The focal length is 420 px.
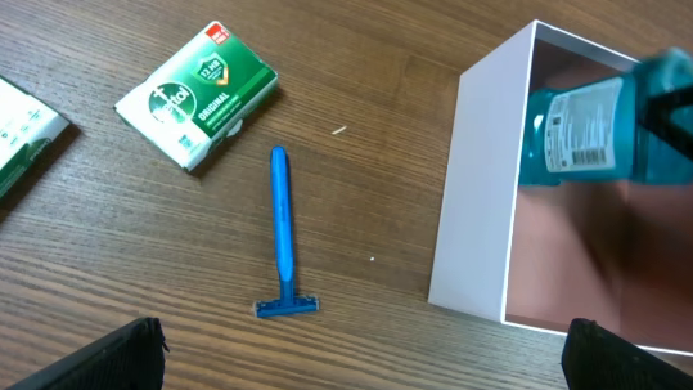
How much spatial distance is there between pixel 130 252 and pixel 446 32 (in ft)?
0.961

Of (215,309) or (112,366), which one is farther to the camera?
(215,309)

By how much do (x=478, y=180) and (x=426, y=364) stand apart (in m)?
0.142

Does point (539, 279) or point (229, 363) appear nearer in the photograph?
point (229, 363)

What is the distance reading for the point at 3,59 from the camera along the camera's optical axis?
264 millimetres

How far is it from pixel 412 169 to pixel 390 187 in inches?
0.94

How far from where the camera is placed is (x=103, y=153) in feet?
0.889

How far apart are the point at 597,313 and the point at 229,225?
1.031 feet

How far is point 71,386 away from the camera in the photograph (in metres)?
0.069

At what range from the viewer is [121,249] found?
26.7 centimetres

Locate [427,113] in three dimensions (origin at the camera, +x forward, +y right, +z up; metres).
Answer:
(0.334, 0.066, 0.065)

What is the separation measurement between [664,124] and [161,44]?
0.309 m

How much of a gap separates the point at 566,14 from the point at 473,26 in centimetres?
10.8

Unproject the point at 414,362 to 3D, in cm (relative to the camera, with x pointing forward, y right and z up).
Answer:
(30.5, 5.0, -12.3)

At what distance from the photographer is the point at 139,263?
26.8 centimetres

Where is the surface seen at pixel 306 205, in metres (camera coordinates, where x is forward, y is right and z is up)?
(0.300, -0.028, -0.007)

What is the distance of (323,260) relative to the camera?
0.976ft

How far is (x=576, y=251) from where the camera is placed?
0.353 metres

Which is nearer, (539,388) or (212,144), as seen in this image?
(212,144)

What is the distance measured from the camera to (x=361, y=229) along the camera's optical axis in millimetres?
308

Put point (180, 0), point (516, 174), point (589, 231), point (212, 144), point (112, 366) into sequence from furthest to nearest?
point (589, 231) > point (180, 0) > point (212, 144) > point (516, 174) > point (112, 366)

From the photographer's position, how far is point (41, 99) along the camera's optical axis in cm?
26.6

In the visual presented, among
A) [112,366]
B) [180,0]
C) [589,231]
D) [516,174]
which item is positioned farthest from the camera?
[589,231]
